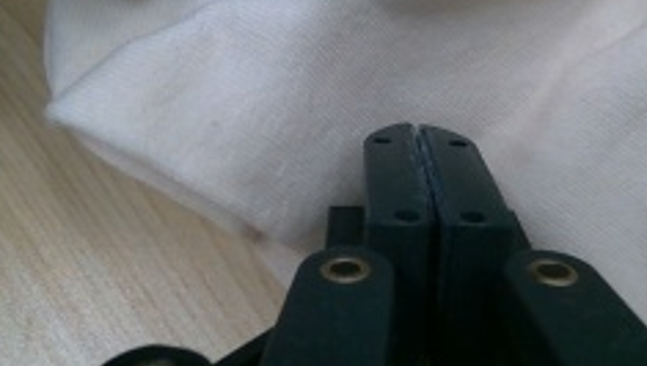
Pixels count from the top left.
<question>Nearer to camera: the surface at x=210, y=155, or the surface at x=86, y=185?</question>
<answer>the surface at x=210, y=155</answer>
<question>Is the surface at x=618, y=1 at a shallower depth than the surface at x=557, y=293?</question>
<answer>no</answer>
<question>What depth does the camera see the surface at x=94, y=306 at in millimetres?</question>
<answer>112 millimeters</answer>
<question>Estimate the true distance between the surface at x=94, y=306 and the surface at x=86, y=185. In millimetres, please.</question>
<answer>26 millimeters</answer>
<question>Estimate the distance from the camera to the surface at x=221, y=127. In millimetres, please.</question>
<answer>89 millimeters</answer>
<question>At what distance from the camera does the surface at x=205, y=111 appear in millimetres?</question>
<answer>88 millimeters</answer>
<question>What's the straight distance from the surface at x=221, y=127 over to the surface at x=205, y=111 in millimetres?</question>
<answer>3 millimeters</answer>
